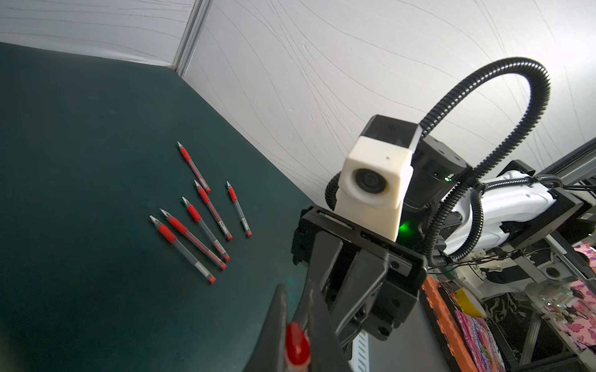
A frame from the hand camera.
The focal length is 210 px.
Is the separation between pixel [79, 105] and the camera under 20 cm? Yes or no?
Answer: No
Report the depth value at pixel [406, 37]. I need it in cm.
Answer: 52 cm
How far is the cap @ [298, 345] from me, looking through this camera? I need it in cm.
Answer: 7 cm
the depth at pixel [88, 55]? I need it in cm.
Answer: 48 cm
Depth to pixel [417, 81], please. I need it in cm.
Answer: 53 cm
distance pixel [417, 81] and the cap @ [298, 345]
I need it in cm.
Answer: 63 cm
